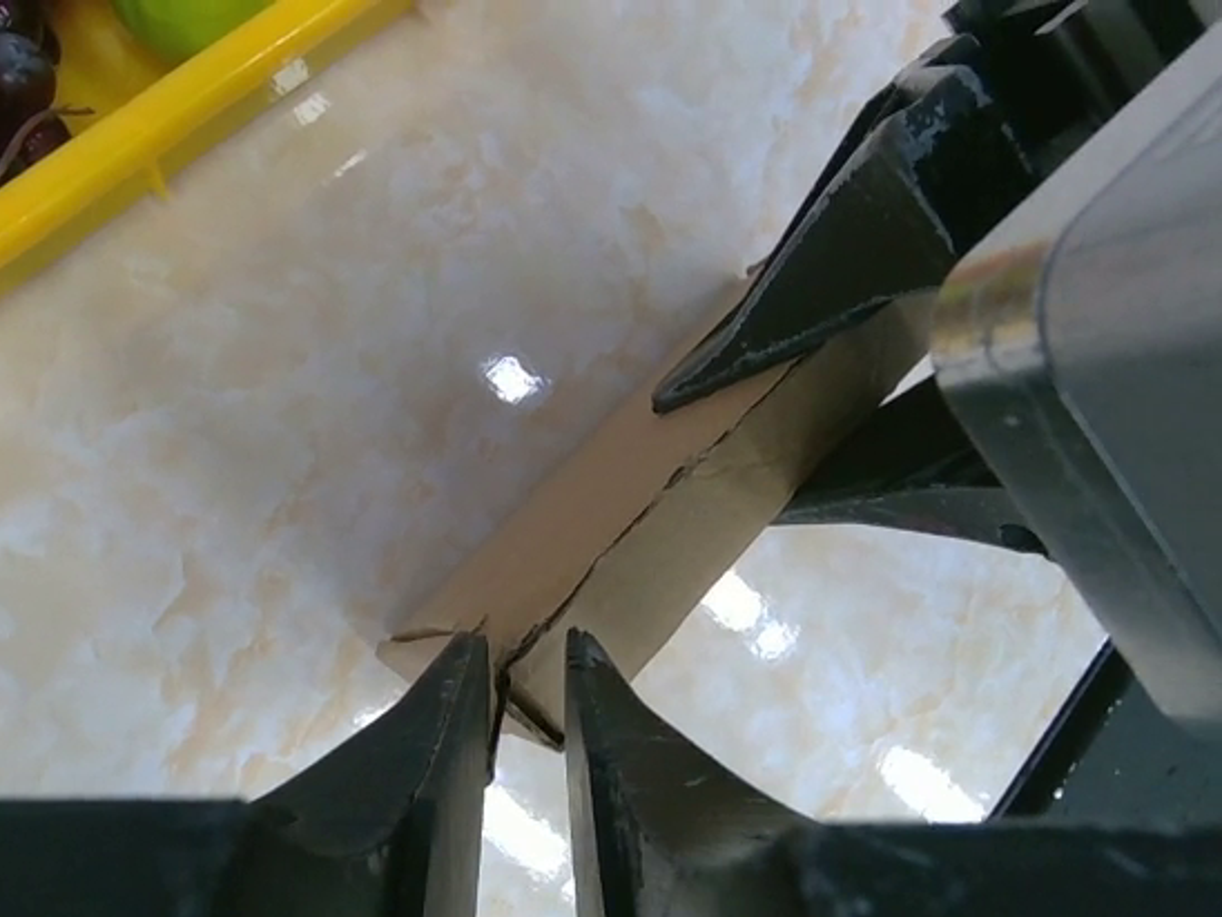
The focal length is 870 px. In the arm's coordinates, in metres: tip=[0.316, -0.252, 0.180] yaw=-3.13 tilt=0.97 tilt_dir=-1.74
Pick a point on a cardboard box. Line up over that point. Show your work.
Cardboard box: pixel (638, 523)
Going straight down, the gripper lands at: (517, 647)
Offset right in the image ≈ 0.023 m
Offset up in the image ≈ 0.023 m
Image right, in the arm's axes = (cos(yaw), sin(yaw)) = (cos(-3.13), sin(-3.13)) = (-1.000, -0.012)
Image up, in the arm's axes = (-sin(yaw), cos(yaw)) = (0.012, -1.000)
Move = offset right × image right + offset up × image up = 0.023 × (-1.000, -0.012) + 0.023 × (0.012, -1.000) = (-0.023, -0.023) m
New position = tip + move = (0.316, -0.252) + (-0.023, -0.023) = (0.293, -0.275) m
Length of the move = √((-0.023)² + (-0.023)²) = 0.033 m
Already lined up (within 0.02 m)? 0.033 ≥ 0.02, so no
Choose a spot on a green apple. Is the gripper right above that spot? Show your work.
Green apple: pixel (179, 34)
Going straight down, the gripper lands at: (517, 647)
Offset right in the image ≈ -0.075 m
Offset up in the image ≈ 0.172 m
Image right, in the arm's axes = (cos(yaw), sin(yaw)) = (cos(-3.13), sin(-3.13)) = (-1.000, -0.012)
Image up, in the arm's axes = (-sin(yaw), cos(yaw)) = (0.012, -1.000)
Move = offset right × image right + offset up × image up = -0.075 × (-1.000, -0.012) + 0.172 × (0.012, -1.000) = (0.077, -0.171) m
New position = tip + move = (0.316, -0.252) + (0.077, -0.171) = (0.393, -0.423) m
Length of the move = √(0.077² + (-0.171)²) = 0.188 m
Lined up (within 0.02 m)? 0.188 ≥ 0.02, so no
